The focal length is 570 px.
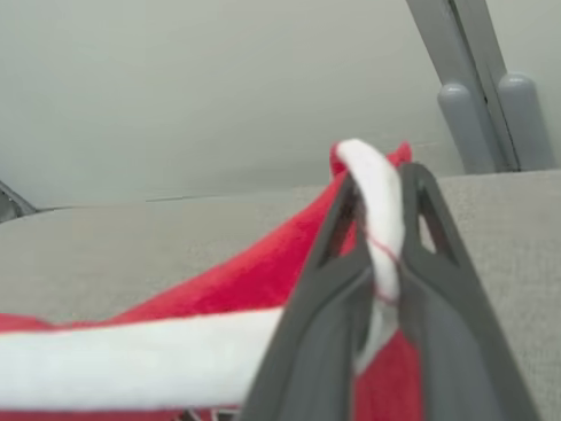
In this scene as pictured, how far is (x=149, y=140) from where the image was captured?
0.868 meters

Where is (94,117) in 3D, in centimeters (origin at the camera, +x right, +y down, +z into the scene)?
(-26.8, -13.9, 87.0)

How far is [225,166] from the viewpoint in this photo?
2.815 feet

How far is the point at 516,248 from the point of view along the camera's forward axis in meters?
0.303

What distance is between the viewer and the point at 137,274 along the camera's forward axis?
44.4 cm

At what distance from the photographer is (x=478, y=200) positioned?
339mm

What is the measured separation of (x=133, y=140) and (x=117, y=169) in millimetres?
99

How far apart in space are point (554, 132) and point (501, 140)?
0.196 ft

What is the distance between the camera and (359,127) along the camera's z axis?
690mm

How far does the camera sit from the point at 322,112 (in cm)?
69.7

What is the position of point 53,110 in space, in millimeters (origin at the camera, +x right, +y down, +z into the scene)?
(-334, -151, 890)

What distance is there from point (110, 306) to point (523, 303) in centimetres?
27.8

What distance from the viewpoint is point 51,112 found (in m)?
0.897

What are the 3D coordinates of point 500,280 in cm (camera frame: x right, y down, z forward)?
(11.7, 3.8, 29.5)

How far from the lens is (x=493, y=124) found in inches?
24.17

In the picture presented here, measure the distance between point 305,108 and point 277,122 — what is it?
55 millimetres
